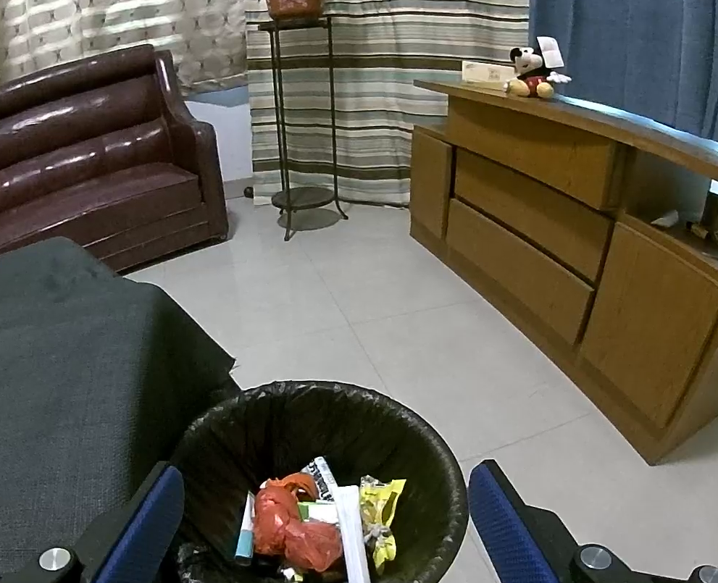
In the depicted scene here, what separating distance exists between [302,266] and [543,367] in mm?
904

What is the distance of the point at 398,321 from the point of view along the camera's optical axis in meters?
1.312

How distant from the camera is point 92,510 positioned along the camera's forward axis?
6.38 inches

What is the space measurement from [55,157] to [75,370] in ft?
6.258

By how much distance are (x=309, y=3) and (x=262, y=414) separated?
157.7cm

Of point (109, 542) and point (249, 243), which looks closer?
point (109, 542)

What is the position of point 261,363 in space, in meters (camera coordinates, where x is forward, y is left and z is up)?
(1.161, 0.260, -0.188)

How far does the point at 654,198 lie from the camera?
0.808 meters

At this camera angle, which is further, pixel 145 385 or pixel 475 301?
pixel 475 301

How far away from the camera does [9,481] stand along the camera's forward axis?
6.81 inches

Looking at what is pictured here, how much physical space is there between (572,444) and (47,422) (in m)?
0.981

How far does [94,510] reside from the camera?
163mm

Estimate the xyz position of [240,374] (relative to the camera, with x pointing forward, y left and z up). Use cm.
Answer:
(112.2, 30.7, -21.3)

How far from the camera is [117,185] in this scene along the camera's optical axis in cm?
160.2

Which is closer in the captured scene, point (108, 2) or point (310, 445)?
point (310, 445)

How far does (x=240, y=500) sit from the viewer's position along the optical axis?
0.351m

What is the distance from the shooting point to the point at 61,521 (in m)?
0.155

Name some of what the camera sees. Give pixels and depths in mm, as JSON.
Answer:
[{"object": "black-lined bin", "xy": [420, 443], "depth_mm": 347}, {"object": "grey-covered table", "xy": [1, 379], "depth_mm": 252}]
